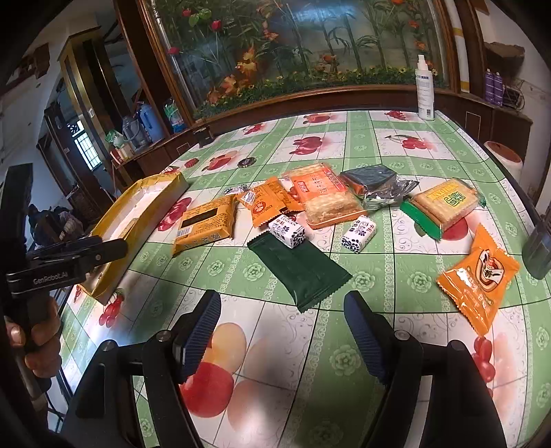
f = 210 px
Which is at less depth: pixel <419, 247> or pixel <151, 200>? Reply in plain English.
=> Pixel <419, 247>.
Give the pixel coordinates of a silver foil pack. Answer 'skip' if you can't see it.
=> <375, 186>
Say the depth of the dark round lid. (in m) Reply in plain English. Answer 'skip' if you can't see it.
=> It's about 0.396 m away.
Point to a green-edged cracker pack. Answer 'skip' if you can't see it.
=> <444, 206>
